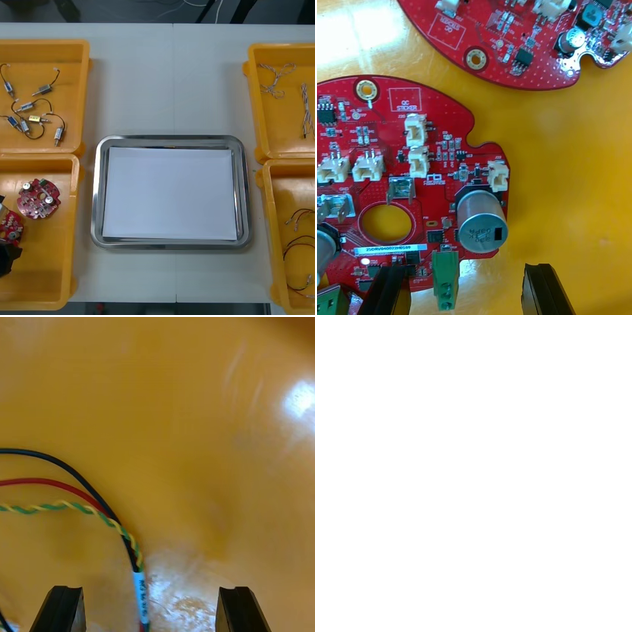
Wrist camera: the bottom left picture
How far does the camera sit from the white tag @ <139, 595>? 118 mm
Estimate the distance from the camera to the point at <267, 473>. 104 mm
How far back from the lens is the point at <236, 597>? 101 mm
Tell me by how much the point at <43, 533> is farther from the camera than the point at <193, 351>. 22 mm
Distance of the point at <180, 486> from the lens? 106 mm
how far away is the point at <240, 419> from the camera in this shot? 97 mm
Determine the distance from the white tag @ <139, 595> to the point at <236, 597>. 37 mm
